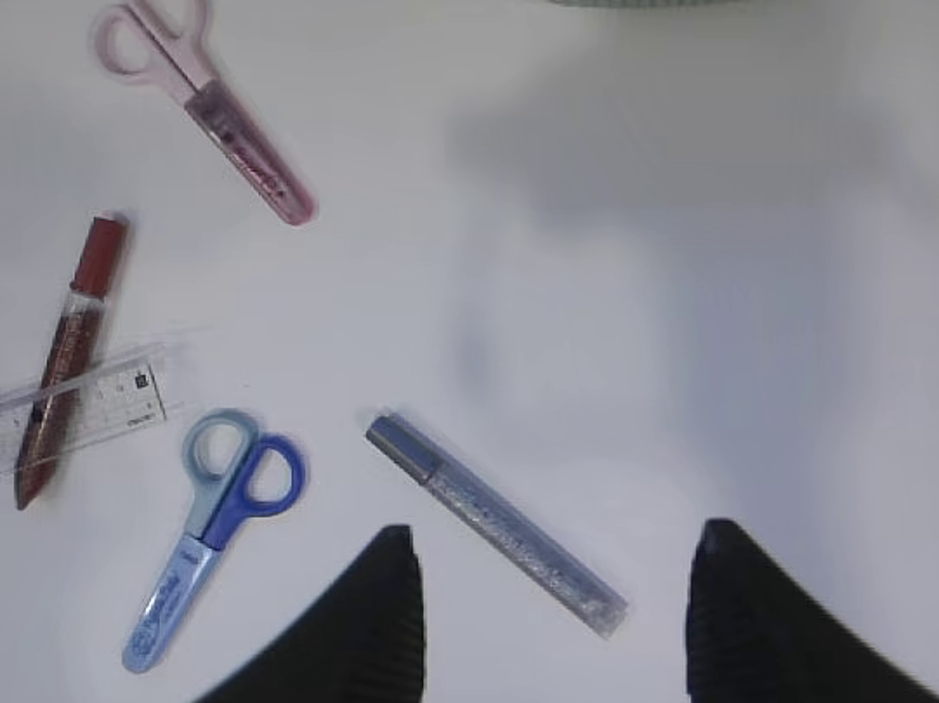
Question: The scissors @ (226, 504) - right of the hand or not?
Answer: No

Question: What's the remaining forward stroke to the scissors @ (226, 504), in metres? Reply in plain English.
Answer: The approach-axis offset between the TCP and the scissors @ (226, 504) is 0.21 metres.

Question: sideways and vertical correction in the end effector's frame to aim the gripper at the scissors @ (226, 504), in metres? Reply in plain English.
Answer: The alignment correction needed for the scissors @ (226, 504) in the end effector's frame is 0.13 metres to the left and 0.13 metres down.

